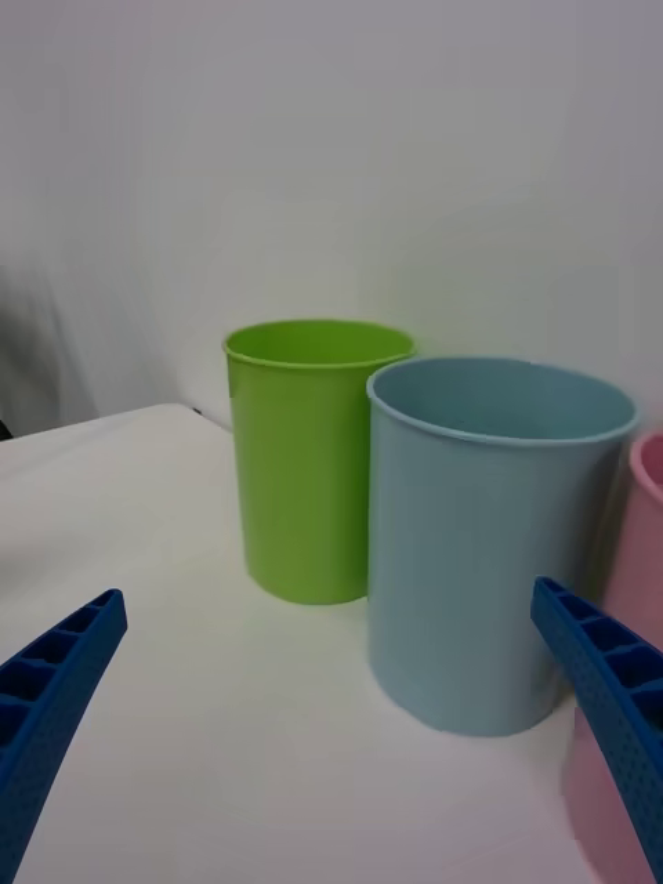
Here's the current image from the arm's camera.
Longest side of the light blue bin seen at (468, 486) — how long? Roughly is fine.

26 cm.

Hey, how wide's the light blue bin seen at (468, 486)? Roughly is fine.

14 cm.

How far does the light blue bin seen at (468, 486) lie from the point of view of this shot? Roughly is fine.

29 cm.

